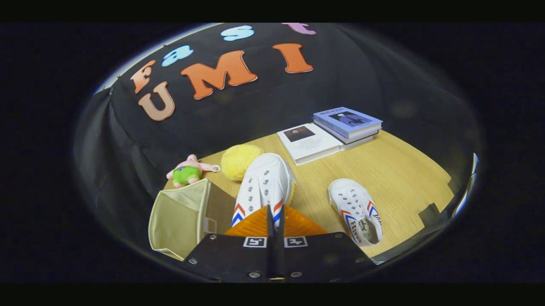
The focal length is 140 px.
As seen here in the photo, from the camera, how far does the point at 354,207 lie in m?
0.215

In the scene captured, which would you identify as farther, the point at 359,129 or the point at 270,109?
the point at 270,109

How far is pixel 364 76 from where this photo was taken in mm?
621

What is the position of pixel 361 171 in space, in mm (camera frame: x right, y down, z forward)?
(240, 42, 340)

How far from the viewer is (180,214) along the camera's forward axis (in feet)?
0.940

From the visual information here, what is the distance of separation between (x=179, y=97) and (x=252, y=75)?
1.460ft

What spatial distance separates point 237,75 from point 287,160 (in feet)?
1.856

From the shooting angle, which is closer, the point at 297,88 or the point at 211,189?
the point at 211,189

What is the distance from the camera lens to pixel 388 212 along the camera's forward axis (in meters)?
0.211

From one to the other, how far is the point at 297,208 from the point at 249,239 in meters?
0.263

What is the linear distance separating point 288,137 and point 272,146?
0.083m

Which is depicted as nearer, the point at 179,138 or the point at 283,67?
the point at 283,67

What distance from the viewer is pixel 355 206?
0.708 ft

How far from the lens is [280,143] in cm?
61.0

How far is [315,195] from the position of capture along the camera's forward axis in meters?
0.327

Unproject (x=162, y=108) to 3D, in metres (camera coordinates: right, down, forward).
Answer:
(-0.702, -0.355, 0.589)

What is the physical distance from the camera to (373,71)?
0.588 metres

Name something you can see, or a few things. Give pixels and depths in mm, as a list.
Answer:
- white shoe (357, 211): 204 mm
